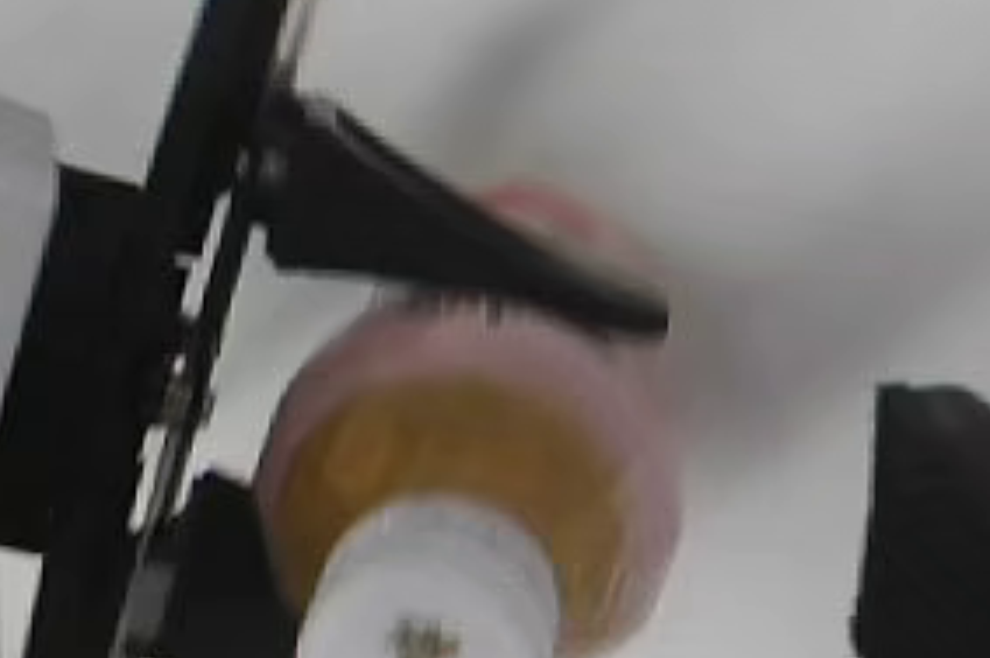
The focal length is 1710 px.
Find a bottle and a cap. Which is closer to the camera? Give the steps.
Bottle: pixel (495, 439), depth: about 26.0 cm
Cap: pixel (428, 645), depth: about 21.4 cm
Comparison: 21.4 < 26.0
Closer: cap
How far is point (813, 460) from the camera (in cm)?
41.1
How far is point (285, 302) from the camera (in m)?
0.441
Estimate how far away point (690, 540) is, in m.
0.412
